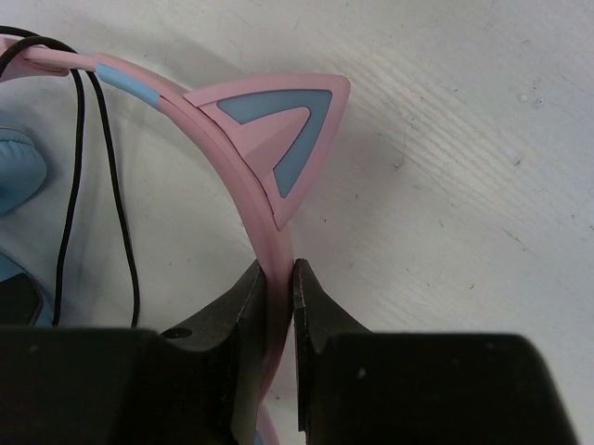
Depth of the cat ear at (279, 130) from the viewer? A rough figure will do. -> 11 cm.
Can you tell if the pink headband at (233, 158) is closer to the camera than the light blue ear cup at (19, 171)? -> Yes.
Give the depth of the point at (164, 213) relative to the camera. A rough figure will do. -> 17 cm.
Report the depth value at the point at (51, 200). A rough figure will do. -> 18 cm.
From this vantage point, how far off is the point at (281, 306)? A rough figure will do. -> 13 cm.
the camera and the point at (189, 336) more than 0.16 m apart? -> No.
